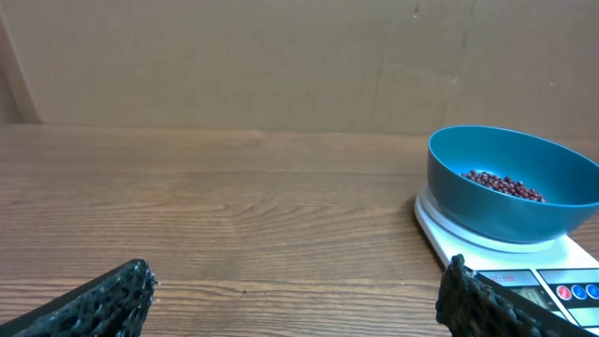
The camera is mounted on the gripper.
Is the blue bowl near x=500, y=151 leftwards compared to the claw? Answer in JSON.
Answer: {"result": false}
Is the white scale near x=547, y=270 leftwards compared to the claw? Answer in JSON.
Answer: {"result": false}
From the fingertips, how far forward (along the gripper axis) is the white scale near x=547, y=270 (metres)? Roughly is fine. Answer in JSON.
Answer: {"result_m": 0.15}
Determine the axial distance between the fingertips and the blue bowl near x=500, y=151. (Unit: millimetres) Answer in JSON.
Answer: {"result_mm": 288}
